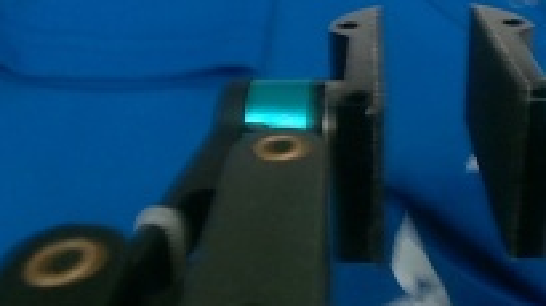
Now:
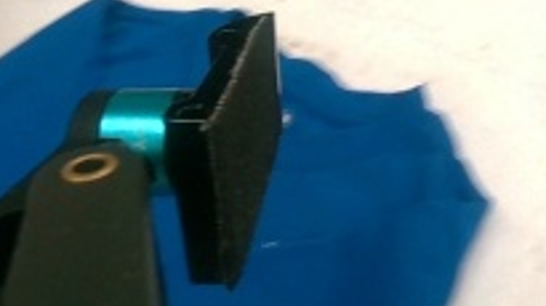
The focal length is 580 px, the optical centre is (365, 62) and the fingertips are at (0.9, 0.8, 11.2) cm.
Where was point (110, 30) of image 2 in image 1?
out of view
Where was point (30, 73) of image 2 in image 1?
out of view
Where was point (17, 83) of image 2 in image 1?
out of view
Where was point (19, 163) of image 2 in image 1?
[190, 14]
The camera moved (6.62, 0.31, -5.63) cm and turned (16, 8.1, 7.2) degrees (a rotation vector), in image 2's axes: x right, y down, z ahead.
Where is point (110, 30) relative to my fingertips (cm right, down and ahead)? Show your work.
Same point in image 1: out of view, so can't triangulate
Estimated depth ≈ 32.4 cm
Right of the camera = (x − centre x) × depth ÷ focal length = (110 − 365) × 32.4 ÷ 580 = -14.2 cm
Down from the camera = (y − centre y) × depth ÷ focal length = (30 − 62) × 32.4 ÷ 580 = -1.8 cm
Offset = (right, down, depth) − fingertips = (-14.2, -1.8, 32.4) − (0.9, 0.8, 11.2) = (-15.1, -2.6, 21.2) cm
Between the fingers? no
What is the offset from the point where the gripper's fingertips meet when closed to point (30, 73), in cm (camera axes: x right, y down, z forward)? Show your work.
Same point in image 1: out of view, so can't triangulate
Estimated depth ≈ 29.9 cm
Right of the camera = (x − centre x) × depth ÷ focal length = (30 − 365) × 29.9 ÷ 580 = -17.3 cm
Down from the camera = (y − centre y) × depth ÷ focal length = (73 − 62) × 29.9 ÷ 580 = 0.6 cm
Offset = (right, down, depth) − fingertips = (-17.3, 0.6, 29.9) − (0.9, 0.8, 11.2) = (-18.2, -0.2, 18.7) cm
Between the fingers? no
